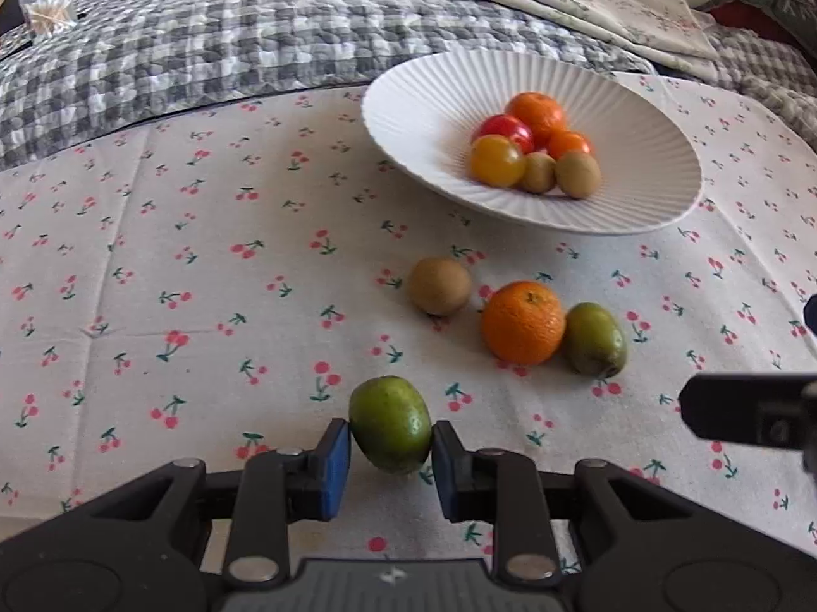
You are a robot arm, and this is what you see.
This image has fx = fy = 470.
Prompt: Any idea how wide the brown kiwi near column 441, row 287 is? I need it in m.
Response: 0.031 m

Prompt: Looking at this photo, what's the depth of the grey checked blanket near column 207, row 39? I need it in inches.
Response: 13.0 in

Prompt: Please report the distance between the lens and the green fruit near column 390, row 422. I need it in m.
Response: 0.146 m

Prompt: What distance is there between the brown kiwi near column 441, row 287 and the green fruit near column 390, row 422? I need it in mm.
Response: 79 mm

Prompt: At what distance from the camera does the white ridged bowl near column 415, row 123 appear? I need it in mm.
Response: 279 mm

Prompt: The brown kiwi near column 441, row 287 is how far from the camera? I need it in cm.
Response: 20.6 cm

